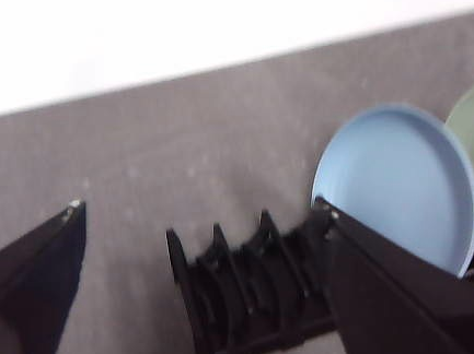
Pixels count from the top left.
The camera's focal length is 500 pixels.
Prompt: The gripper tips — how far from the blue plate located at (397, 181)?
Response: 42.1 cm.

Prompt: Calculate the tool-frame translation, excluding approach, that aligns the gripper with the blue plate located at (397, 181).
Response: Right 19.9 cm, down 16.6 cm.

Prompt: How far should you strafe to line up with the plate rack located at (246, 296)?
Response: Right 4.3 cm.

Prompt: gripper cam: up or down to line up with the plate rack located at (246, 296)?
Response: Down.

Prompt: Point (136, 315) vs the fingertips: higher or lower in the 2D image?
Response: Lower.

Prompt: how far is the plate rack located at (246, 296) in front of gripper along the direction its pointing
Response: 25.5 cm.

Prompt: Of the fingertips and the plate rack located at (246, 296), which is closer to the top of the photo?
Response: The fingertips.

